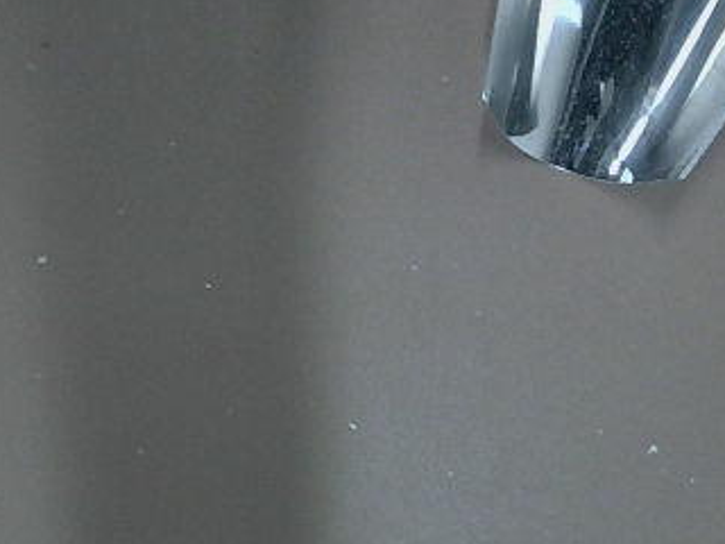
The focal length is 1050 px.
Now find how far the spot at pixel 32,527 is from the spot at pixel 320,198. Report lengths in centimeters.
15.0 centimetres.
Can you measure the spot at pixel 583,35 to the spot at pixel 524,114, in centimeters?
3.1 centimetres.
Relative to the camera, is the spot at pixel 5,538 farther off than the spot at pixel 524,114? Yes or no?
Yes.
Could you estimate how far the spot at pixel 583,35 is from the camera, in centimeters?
31.0 centimetres.
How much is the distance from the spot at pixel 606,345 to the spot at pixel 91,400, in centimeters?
17.4 centimetres.
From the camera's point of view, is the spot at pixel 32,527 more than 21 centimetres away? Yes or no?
Yes.
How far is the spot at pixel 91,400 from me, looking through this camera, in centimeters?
36.6 centimetres.
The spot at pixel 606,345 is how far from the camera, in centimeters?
34.8 centimetres.
